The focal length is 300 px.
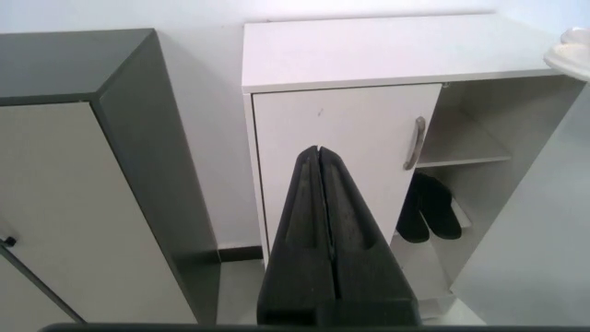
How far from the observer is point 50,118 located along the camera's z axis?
0.356 metres

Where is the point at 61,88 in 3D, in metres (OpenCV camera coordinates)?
(-0.275, -0.098, 0.356)

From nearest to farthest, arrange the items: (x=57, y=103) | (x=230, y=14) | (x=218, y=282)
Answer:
1. (x=57, y=103)
2. (x=230, y=14)
3. (x=218, y=282)

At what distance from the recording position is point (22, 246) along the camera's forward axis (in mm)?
490

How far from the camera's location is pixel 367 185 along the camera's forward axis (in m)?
0.506

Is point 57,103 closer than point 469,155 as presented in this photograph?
Yes

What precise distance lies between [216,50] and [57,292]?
0.540 metres

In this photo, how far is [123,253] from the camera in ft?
1.655

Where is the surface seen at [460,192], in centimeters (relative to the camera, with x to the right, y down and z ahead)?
(36.6, 4.7, 66.3)

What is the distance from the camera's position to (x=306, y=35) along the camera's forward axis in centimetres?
47.1

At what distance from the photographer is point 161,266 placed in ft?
1.738

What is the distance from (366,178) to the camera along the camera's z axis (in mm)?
497

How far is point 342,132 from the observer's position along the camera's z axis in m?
0.445

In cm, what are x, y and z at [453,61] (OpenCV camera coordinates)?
(21.9, -15.0, 41.3)

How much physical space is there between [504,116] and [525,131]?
5.0 cm

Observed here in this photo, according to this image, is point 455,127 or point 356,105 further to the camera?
point 455,127

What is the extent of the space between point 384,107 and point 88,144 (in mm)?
395

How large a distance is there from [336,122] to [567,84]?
0.336 meters

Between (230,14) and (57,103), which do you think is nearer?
(57,103)

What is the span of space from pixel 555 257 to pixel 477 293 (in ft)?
0.653

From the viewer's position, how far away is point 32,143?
0.379 m

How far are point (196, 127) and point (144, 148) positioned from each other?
0.192 m

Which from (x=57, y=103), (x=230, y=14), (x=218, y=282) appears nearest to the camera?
(x=57, y=103)
